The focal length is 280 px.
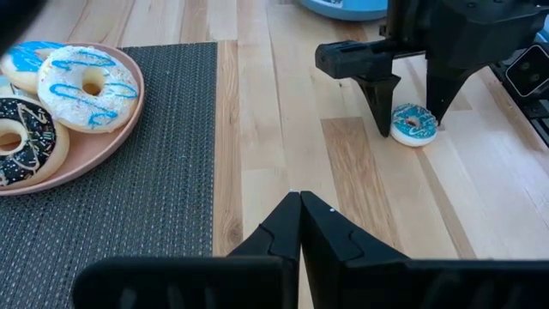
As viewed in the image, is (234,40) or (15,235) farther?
(234,40)

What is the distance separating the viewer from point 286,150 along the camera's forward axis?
28.3 centimetres

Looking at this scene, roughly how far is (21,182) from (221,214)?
169 mm

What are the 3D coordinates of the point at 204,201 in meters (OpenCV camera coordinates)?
(-0.066, 0.040, 0.253)

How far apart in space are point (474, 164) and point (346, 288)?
28.8 centimetres

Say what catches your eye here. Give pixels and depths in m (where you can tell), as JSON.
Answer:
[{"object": "donut", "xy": [414, 124], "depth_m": 0.280}, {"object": "pink plate", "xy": [77, 167]}]

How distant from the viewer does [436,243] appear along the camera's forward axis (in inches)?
9.25

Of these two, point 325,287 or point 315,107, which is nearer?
point 325,287

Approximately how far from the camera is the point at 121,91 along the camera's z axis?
27.2 centimetres

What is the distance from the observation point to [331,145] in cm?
28.7

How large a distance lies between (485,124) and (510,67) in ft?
0.274

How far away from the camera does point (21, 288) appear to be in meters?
0.212

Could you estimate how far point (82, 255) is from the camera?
8.89 inches

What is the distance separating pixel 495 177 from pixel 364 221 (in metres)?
0.143

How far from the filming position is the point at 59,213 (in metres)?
0.244

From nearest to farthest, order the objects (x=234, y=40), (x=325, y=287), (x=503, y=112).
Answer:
(x=325, y=287) → (x=503, y=112) → (x=234, y=40)

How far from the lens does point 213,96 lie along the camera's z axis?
320mm

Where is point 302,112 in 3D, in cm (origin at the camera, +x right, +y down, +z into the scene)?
(2.9, -5.0, 31.0)
